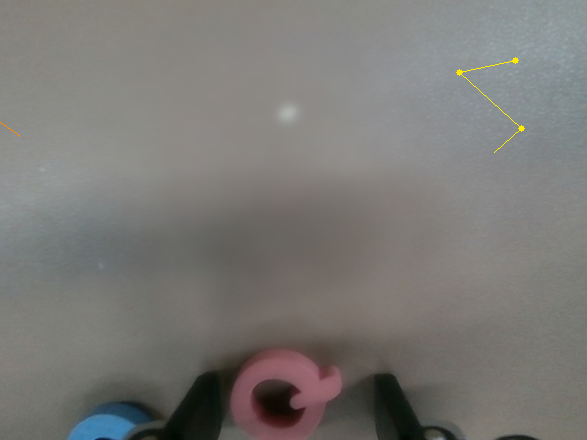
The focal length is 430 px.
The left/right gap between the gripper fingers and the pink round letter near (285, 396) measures 0.3 centimetres left.
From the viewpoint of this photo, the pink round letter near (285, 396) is 15.3 centimetres away.
